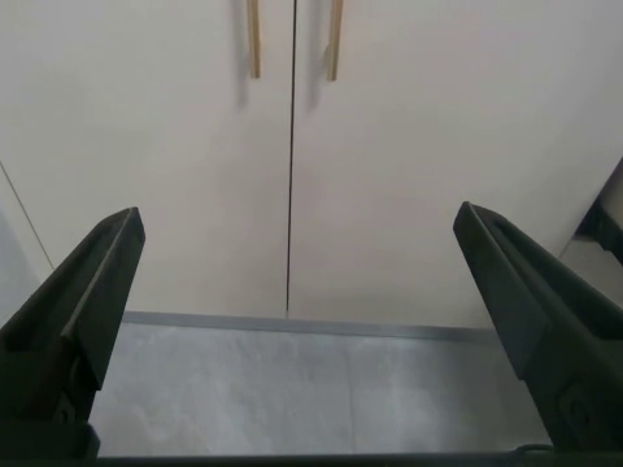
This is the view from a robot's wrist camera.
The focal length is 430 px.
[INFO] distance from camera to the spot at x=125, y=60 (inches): 17
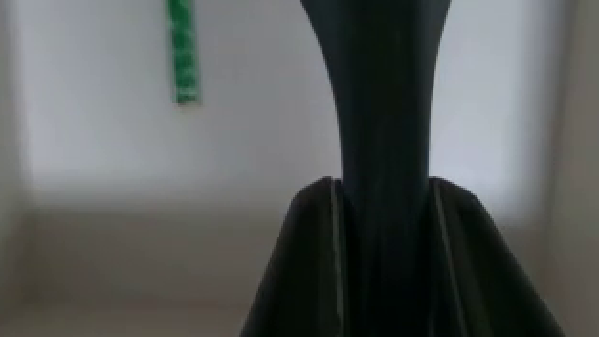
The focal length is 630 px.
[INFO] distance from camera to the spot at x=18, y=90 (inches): 16
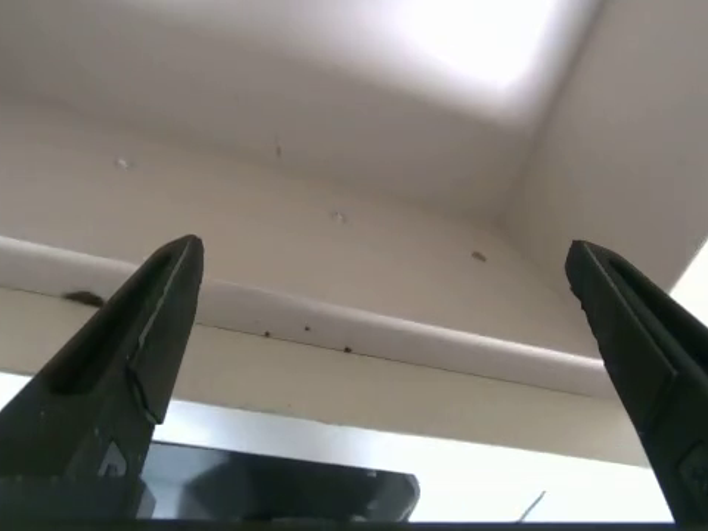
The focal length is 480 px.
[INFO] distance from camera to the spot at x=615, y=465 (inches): 6
